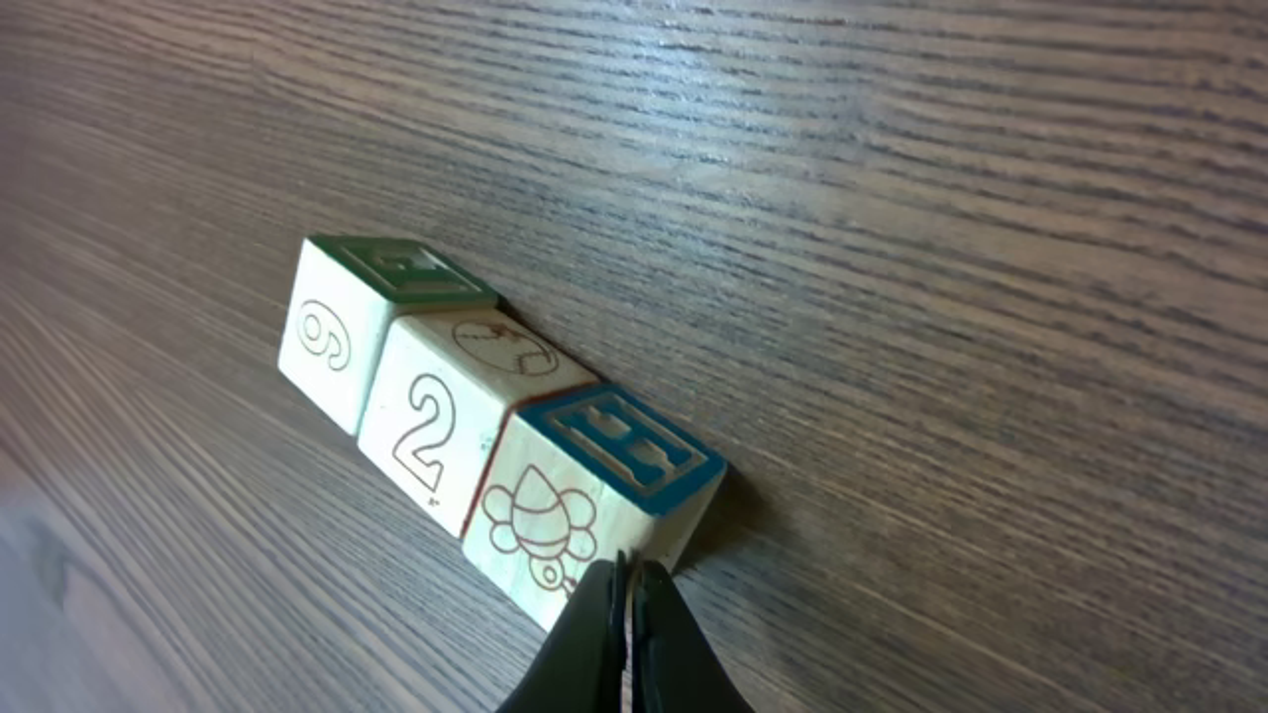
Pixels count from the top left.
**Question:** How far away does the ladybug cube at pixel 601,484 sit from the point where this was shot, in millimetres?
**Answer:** 95 mm

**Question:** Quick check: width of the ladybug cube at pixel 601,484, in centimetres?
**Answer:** 3.5 cm

